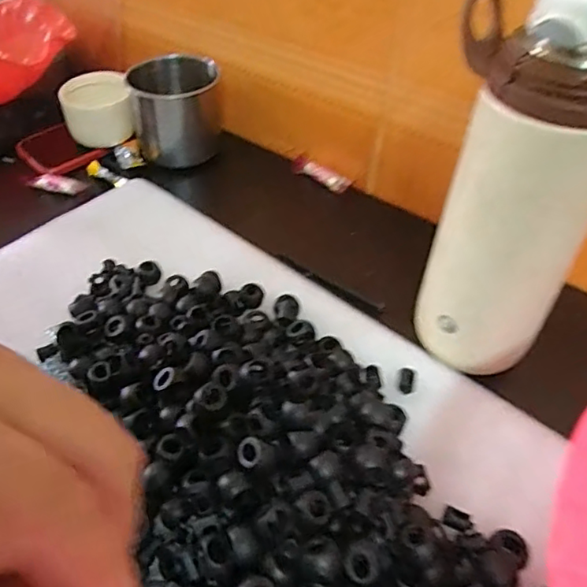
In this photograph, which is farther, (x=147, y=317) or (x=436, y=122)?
(x=436, y=122)

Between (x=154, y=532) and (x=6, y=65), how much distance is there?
440mm

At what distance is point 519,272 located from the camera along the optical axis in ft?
1.02

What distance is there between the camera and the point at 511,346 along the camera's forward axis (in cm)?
34.7

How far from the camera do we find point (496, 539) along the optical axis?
0.29 metres

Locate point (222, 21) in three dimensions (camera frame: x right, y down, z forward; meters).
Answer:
(-0.063, -0.242, 0.482)

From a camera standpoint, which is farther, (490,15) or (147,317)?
(147,317)

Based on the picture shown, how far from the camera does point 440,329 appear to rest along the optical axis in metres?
0.35

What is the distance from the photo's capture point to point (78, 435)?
12.4cm

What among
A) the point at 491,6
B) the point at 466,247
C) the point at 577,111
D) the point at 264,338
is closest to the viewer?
the point at 577,111

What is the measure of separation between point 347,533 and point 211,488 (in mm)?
64

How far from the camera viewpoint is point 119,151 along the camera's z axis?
0.50 metres

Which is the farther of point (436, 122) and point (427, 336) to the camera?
point (436, 122)

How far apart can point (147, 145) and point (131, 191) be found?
0.192 ft

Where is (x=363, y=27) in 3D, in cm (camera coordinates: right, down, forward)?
(5.1, -19.8, 41.4)

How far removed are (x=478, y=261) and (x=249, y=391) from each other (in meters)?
0.14

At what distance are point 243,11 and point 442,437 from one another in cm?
36.8

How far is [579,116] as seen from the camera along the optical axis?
0.25 m

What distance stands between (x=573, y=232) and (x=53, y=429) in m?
0.26

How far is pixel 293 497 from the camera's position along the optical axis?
0.873 feet

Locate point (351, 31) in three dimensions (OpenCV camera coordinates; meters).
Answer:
(0.043, -0.199, 0.424)

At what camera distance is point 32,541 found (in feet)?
0.34

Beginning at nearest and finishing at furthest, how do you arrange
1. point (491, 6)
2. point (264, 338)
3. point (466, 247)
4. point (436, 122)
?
point (491, 6) < point (466, 247) < point (264, 338) < point (436, 122)
